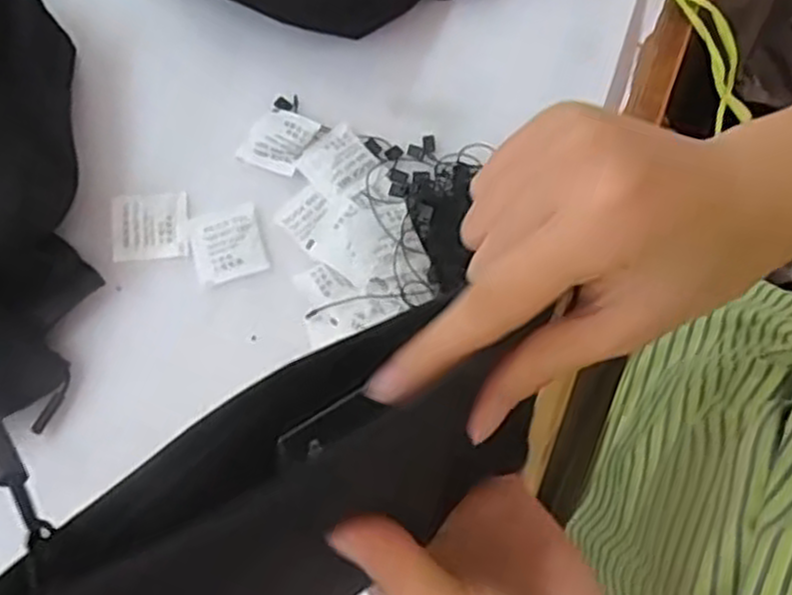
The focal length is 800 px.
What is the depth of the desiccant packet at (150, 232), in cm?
45.6
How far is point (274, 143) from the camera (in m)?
0.460
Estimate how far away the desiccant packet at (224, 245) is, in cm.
45.2
